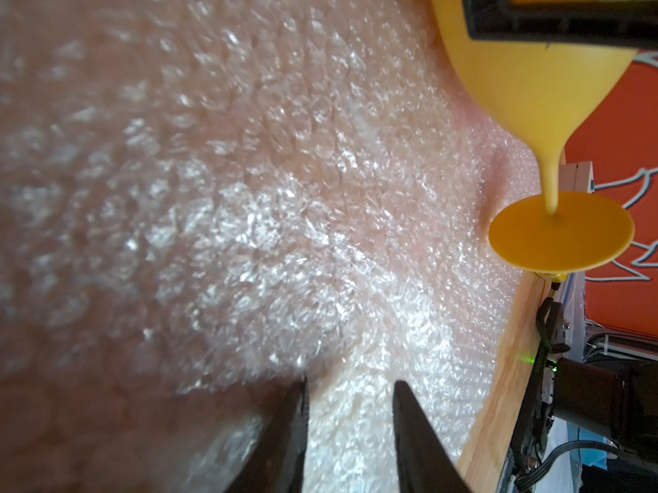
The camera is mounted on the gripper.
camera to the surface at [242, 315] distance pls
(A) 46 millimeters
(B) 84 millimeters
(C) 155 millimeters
(B) 84 millimeters
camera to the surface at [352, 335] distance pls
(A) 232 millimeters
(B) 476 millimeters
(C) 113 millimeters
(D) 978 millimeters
(C) 113 millimeters
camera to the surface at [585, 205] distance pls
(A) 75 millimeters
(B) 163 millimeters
(B) 163 millimeters
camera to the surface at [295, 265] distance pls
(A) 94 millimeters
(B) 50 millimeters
(A) 94 millimeters
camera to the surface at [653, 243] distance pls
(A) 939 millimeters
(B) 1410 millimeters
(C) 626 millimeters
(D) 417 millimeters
(D) 417 millimeters
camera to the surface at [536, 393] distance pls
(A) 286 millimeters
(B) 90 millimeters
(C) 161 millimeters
(A) 286 millimeters
